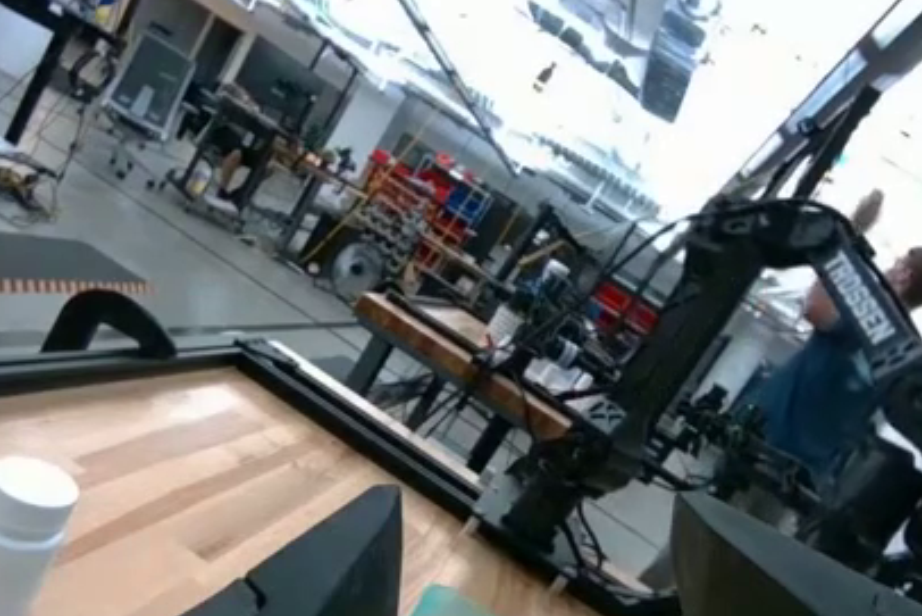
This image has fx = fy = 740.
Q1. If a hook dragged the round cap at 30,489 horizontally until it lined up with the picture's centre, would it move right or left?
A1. right

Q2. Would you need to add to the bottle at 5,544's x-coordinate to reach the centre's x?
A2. yes

